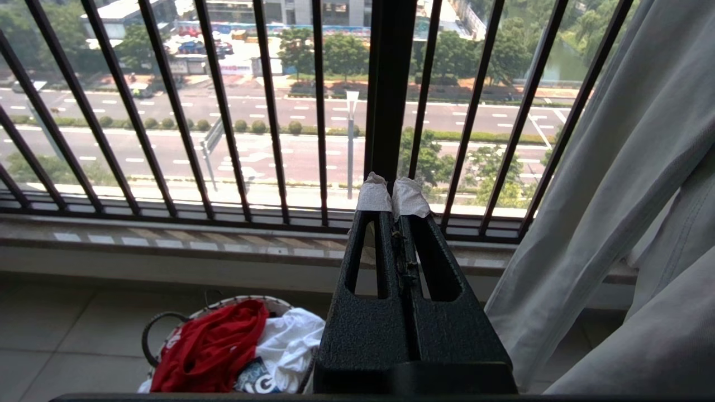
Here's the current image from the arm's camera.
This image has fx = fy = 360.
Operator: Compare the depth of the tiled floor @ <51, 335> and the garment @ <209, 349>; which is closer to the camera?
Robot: garment
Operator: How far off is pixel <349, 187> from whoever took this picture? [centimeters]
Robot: 116.7
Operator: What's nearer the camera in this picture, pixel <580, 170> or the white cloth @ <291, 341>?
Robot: pixel <580, 170>
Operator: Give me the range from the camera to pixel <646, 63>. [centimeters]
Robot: 44.0
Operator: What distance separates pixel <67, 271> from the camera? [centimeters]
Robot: 133.2
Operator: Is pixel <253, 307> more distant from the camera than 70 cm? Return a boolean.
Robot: true
